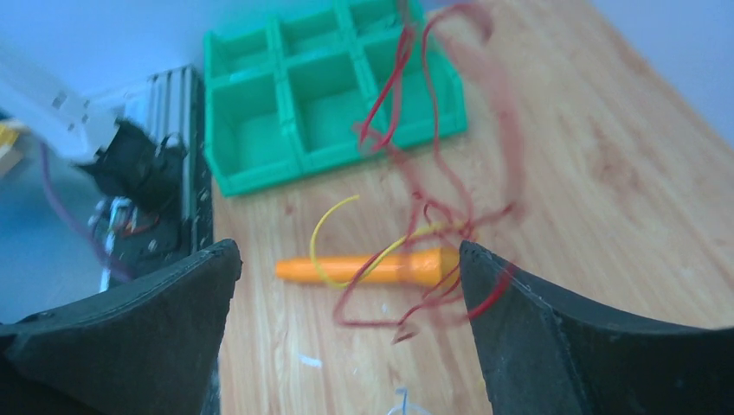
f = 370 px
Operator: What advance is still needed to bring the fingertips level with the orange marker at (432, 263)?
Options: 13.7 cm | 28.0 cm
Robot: 13.7 cm
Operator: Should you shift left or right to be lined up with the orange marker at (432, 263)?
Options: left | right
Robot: right
